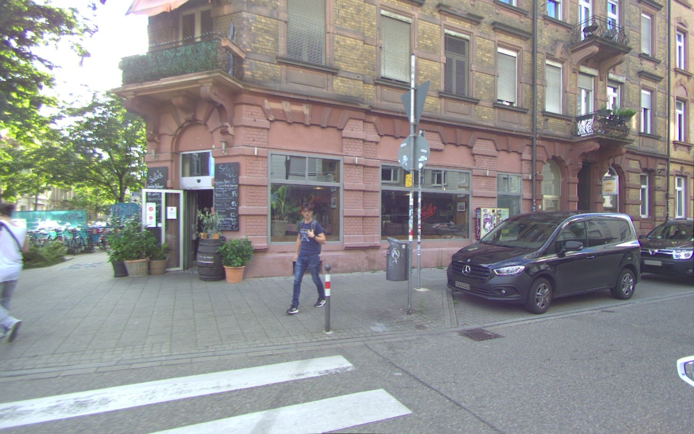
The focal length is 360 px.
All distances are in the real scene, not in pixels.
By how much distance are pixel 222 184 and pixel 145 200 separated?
2125 millimetres

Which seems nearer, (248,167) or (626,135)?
(248,167)

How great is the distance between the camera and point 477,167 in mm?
12131

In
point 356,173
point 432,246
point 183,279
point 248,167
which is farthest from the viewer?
point 432,246

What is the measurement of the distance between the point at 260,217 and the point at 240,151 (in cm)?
161

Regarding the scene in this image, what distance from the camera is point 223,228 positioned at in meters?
8.83

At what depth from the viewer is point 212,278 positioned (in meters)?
8.06

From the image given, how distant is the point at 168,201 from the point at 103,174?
32.3 metres

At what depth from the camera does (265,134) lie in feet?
29.4

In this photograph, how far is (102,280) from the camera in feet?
25.2

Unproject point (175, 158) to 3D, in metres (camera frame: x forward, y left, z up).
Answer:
(9.56, 4.68, 1.58)

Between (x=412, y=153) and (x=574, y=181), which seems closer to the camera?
(x=412, y=153)

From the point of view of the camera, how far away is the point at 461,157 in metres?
12.0

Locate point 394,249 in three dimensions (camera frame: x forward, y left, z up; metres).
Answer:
(5.92, -0.74, -0.47)

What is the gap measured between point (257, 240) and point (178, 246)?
2358 mm

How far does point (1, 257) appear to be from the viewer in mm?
4310

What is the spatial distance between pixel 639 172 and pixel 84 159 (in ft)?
133

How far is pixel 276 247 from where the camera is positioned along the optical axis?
29.5 feet

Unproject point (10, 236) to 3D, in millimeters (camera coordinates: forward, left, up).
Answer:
(4398, 4194, -200)

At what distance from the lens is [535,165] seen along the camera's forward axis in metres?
13.2

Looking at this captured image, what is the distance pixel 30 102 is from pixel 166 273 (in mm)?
9521

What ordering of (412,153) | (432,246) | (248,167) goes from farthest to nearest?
(432,246) → (248,167) → (412,153)

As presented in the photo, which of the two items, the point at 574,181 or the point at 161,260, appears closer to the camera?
the point at 161,260
